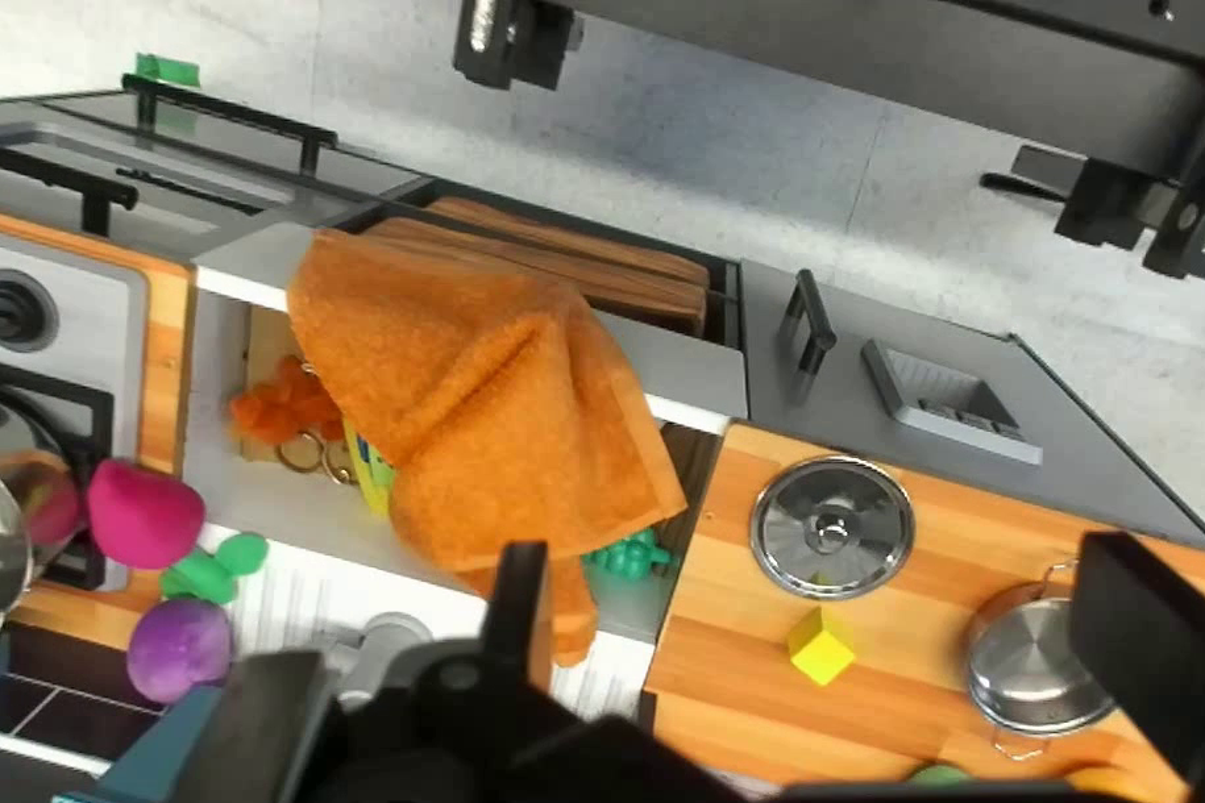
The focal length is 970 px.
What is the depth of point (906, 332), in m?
0.989
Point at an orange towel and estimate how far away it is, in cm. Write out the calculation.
Pixel: (468, 360)
Edges: (396, 473), (622, 356)
Apparent span = √((622 - 396)² + (473 - 356)²) = 254 px
Physical span ≈ 15.2 cm
Depth = focal length × physical span / apparent span = 970 × 15.2 / 254 = 58.0 cm
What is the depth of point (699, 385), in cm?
62.9
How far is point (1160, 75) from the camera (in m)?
0.376
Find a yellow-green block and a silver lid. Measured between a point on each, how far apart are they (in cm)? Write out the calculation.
Yellow-green block: at (818, 649), depth ≈ 59.7 cm
Silver lid: at (830, 515), depth ≈ 58.3 cm
Offset in the image plane ≈ 8.4 cm
Depth offset = 59.7 - 58.3 = 1.4 cm
Straight-line distance = √(offset in the image plane² + depth offset²) = √(8.4² + 1.4²) = 8.5 cm
